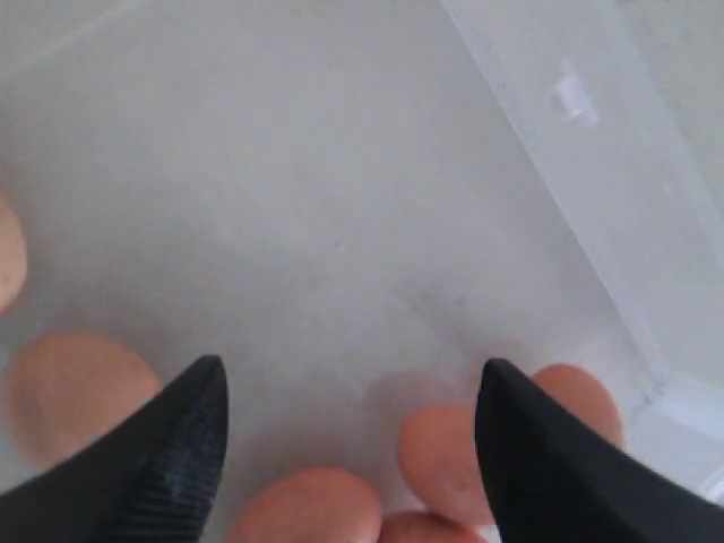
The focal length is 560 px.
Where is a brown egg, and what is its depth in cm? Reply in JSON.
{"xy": [320, 503], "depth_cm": 19.4}
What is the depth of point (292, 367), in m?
0.227
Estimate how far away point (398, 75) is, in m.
0.235
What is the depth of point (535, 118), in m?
0.257
